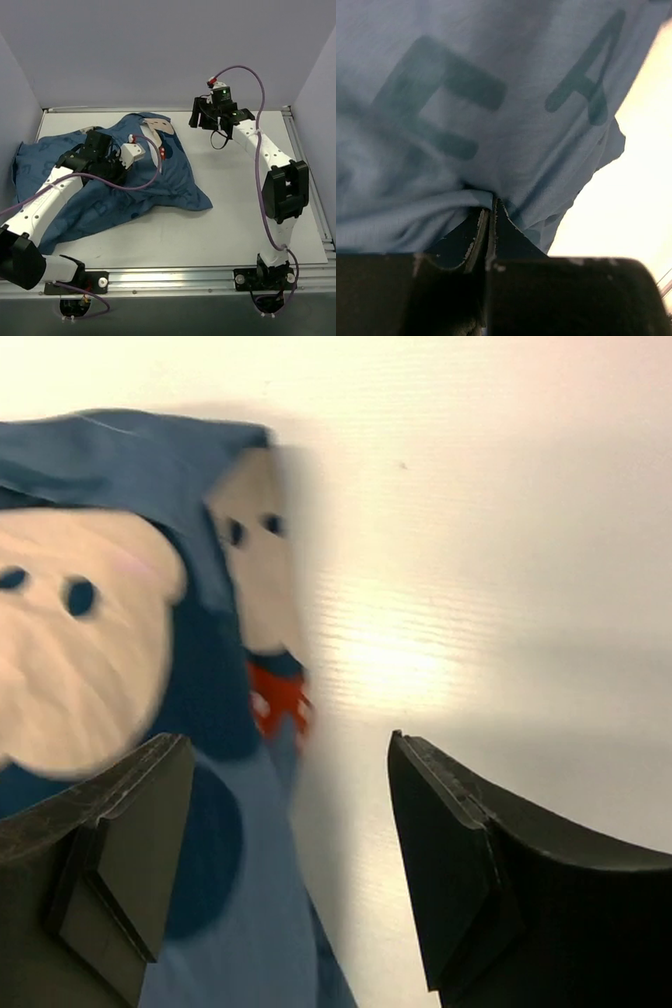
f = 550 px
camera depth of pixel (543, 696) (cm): 30
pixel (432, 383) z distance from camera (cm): 30
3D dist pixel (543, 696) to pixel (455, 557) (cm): 9
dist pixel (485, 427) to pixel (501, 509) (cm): 4
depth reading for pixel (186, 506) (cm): 27
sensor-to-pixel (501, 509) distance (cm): 30
